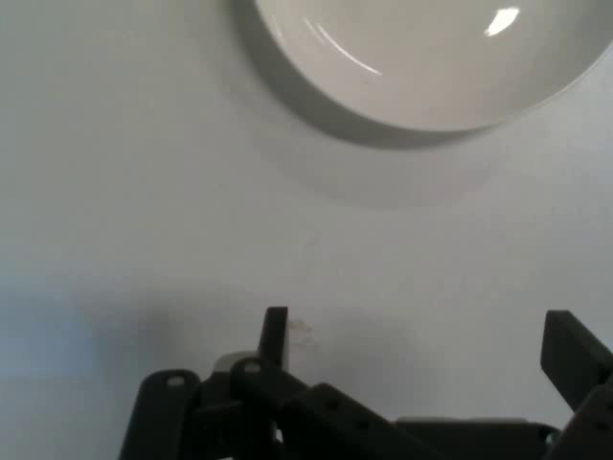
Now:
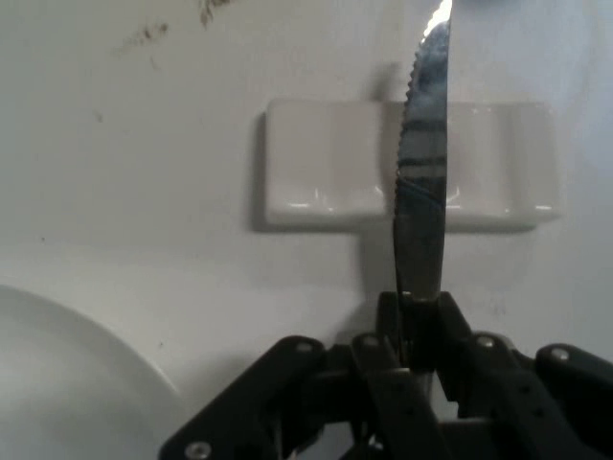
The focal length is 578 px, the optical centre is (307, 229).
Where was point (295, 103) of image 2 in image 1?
out of view
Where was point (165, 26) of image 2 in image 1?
out of view
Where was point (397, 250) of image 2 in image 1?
out of view
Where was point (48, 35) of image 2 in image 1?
out of view
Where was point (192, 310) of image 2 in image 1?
out of view
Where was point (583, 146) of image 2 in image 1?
out of view
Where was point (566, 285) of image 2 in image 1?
out of view
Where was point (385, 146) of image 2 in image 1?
out of view
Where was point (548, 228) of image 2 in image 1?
out of view
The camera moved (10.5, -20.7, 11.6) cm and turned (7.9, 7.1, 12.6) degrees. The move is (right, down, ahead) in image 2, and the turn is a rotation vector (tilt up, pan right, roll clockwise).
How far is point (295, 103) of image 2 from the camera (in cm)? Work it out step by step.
Match in image 1: out of view, so can't triangulate
Estimated depth: about 19.9 cm
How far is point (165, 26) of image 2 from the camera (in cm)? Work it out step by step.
Match in image 1: out of view, so can't triangulate
Estimated depth: about 21.2 cm
